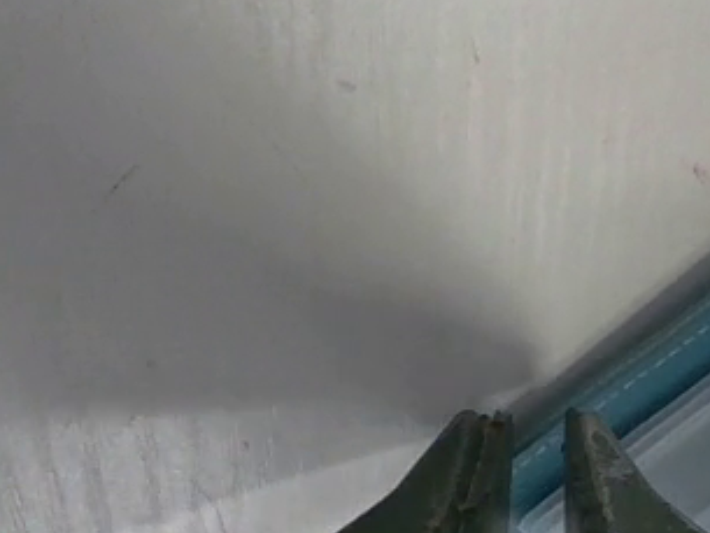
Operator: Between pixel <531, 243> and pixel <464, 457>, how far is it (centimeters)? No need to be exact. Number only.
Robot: 4
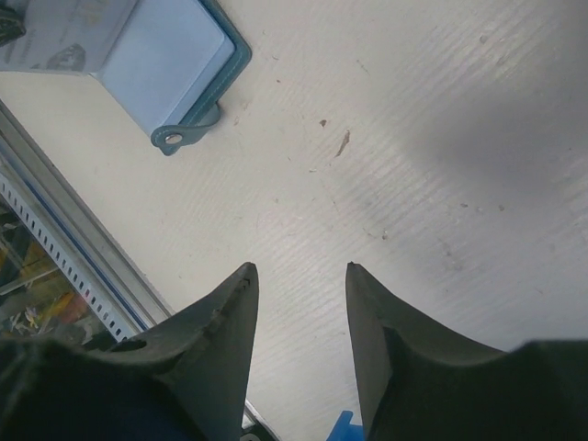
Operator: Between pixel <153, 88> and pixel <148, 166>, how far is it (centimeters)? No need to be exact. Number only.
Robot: 7
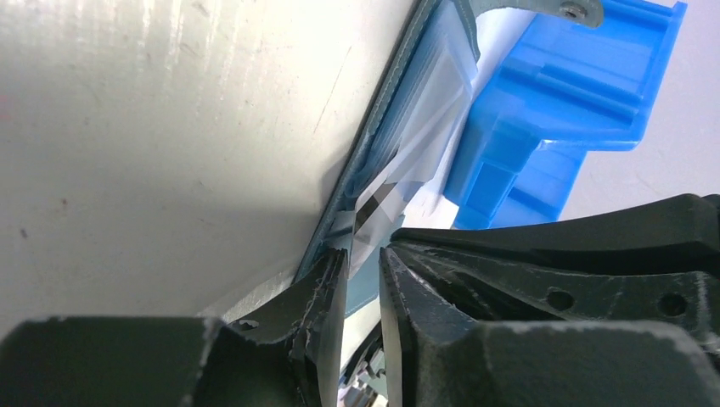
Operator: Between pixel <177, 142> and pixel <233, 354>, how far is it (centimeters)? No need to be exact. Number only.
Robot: 4
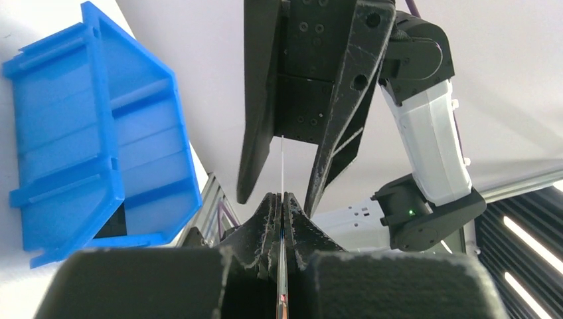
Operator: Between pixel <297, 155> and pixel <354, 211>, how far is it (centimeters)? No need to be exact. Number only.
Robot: 33
